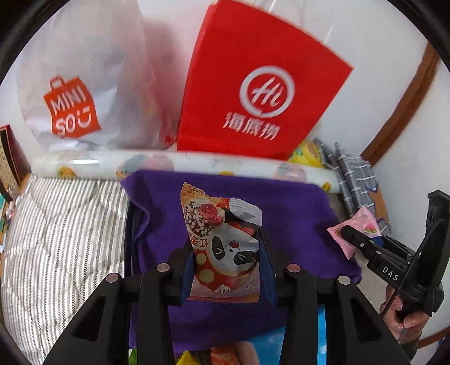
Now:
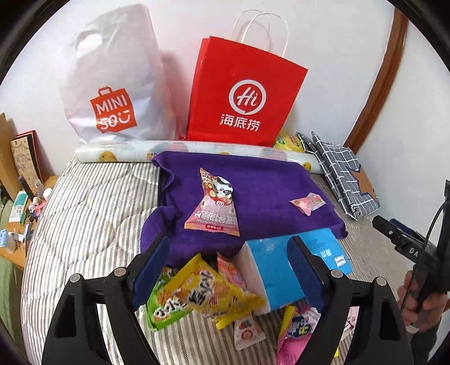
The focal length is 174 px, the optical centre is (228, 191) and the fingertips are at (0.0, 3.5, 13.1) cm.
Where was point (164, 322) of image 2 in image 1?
out of view
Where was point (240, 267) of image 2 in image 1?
[241, 356]
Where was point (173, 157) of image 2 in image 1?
[151, 180]
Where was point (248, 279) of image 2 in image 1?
out of view
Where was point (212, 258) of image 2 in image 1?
[205, 351]
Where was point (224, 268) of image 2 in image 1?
[218, 363]
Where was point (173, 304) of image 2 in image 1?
out of view
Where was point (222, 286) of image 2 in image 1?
out of view
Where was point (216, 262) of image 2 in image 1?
[209, 357]
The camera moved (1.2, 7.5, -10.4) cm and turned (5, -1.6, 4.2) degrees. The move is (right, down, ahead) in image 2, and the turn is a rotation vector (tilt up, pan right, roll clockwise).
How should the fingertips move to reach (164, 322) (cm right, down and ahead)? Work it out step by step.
Same point in image 1: out of view, so can't triangulate
Estimated depth ≈ 13.8 cm
Right of the camera ≈ -7.0 cm
Down from the camera ≈ 14.2 cm
From the fingertips = (right, down, depth) − fingertips = (-7.0, 14.2, 13.8) − (0.0, 3.5, 13.1) = (-7.0, 10.7, 0.7) cm
If I closed now, would that point be between the fingertips? no
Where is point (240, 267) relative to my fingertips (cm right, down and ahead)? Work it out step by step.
Same point in image 1: (241, 356)
Lens distortion: too large to triangulate
Estimated depth ≈ 20.1 cm
Right of the camera ≈ 1.5 cm
Down from the camera ≈ 9.5 cm
From the fingertips = (right, down, depth) − fingertips = (1.5, 9.5, 20.1) − (0.0, 3.5, 13.1) = (1.5, 6.0, 7.0) cm
If I closed now, would that point be between the fingertips? no
